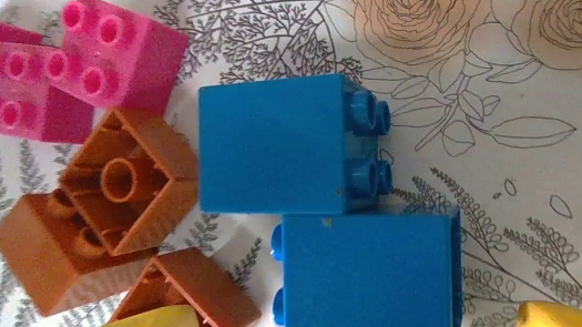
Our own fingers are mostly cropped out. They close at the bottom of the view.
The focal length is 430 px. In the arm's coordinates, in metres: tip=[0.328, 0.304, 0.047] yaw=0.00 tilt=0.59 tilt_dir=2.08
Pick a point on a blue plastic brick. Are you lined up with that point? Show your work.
Blue plastic brick: pixel (288, 146)
Where the gripper would land: (358, 324)
Gap right in the picture ≈ -0.016 m
Gap up in the picture ≈ 0.040 m
Picture right, in the arm's axes = (cos(yaw), sin(yaw)) = (cos(0.00), sin(0.00)) = (1.000, 0.000)
Picture up, in the arm's axes = (-sin(yaw), cos(yaw)) = (0.000, 1.000)
Move = gap right × picture right + gap up × picture up = -0.016 × (1.000, 0.000) + 0.040 × (0.000, 1.000) = (-0.016, 0.040) m
Target = tip + move = (0.328, 0.304) + (-0.016, 0.040) = (0.312, 0.344) m
Distance to move = √((-0.016)² + 0.040²) = 0.043 m
Lined up (within 0.02 m)? 0.043 ≥ 0.02, so no
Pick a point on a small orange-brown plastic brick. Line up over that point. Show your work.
Small orange-brown plastic brick: pixel (131, 180)
Where the gripper would land: (358, 324)
Gap right in the picture ≈ -0.077 m
Gap up in the picture ≈ 0.034 m
Picture right, in the arm's axes = (cos(yaw), sin(yaw)) = (cos(0.00), sin(0.00)) = (1.000, 0.000)
Picture up, in the arm's axes = (-sin(yaw), cos(yaw)) = (0.000, 1.000)
Move = gap right × picture right + gap up × picture up = -0.077 × (1.000, 0.000) + 0.034 × (0.000, 1.000) = (-0.077, 0.034) m
Target = tip + move = (0.328, 0.304) + (-0.077, 0.034) = (0.251, 0.338) m
Distance to move = √((-0.077)² + 0.034²) = 0.084 m
Lined up before moving (within 0.02 m)? 0.084 ≥ 0.02, so no
